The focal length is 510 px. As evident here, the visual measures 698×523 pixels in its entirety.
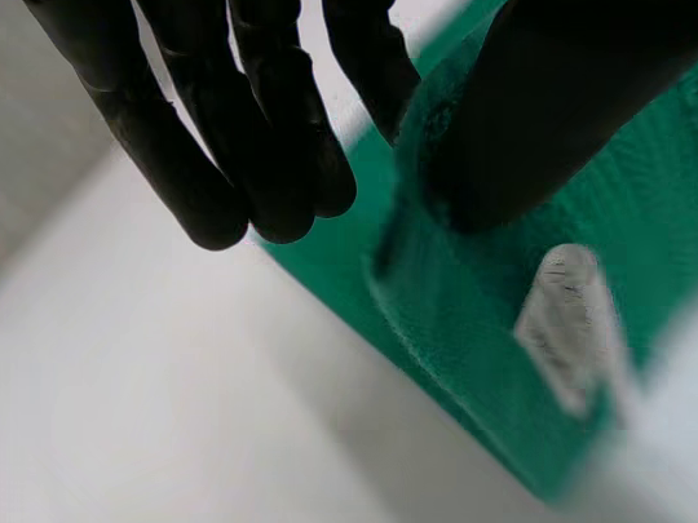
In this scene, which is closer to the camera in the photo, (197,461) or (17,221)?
(197,461)

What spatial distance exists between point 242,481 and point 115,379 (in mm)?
175

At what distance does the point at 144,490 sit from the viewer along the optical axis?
350mm

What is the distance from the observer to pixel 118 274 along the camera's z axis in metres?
0.516

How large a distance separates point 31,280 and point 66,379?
0.227 meters

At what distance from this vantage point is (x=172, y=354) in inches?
16.12

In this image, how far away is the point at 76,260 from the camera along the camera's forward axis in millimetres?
581

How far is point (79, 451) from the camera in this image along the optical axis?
399mm

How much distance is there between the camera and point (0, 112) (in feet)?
1.880

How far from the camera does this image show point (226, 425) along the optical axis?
345mm

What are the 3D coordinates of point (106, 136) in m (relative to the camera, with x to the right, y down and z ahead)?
(-0.316, -0.163, 0.647)

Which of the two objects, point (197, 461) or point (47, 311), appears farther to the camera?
point (47, 311)

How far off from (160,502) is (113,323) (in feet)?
0.638

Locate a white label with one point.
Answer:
(564, 322)

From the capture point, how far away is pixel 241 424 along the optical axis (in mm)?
340

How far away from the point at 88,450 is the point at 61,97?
430 mm

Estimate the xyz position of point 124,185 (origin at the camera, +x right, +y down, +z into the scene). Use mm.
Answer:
(-276, -94, 613)

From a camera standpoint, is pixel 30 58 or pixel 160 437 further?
pixel 30 58
